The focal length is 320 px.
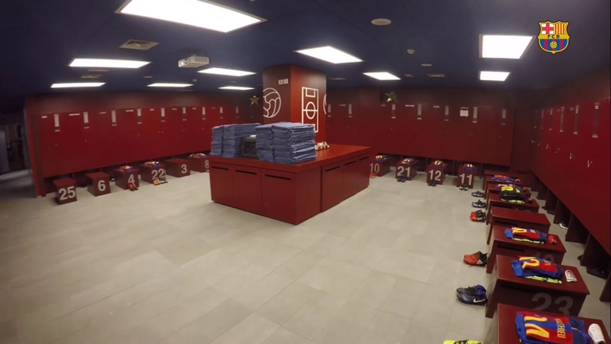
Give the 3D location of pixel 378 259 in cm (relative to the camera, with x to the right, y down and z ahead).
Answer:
(91, 109, 397)

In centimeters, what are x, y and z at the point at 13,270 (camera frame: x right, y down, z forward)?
(-354, 120, 385)

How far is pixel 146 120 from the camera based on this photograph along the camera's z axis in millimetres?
9539

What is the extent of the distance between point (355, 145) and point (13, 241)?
851cm

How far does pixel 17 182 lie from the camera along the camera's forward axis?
366 inches

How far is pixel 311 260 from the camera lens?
395 centimetres

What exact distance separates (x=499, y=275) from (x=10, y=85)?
7965 millimetres

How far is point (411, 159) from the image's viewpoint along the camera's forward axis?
29.6 ft

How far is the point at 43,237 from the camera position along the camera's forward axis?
4.87 metres

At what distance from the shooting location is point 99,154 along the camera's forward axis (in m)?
8.55

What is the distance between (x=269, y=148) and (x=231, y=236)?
155cm

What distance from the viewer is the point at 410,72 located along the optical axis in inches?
252

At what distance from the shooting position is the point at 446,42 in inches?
140

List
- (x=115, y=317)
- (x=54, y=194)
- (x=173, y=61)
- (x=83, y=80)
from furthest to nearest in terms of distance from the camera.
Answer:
(x=54, y=194)
(x=83, y=80)
(x=173, y=61)
(x=115, y=317)

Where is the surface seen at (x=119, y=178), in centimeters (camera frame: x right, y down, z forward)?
(-471, 17, 802)

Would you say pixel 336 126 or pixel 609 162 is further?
pixel 336 126

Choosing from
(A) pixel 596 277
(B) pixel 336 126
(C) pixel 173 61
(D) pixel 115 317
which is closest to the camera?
(D) pixel 115 317

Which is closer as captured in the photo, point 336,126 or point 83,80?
point 83,80

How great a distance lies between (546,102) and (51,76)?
373 inches

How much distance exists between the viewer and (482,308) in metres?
3.00

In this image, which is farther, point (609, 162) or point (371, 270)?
point (371, 270)

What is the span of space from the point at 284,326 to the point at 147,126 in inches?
338

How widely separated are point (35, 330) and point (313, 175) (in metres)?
3.83
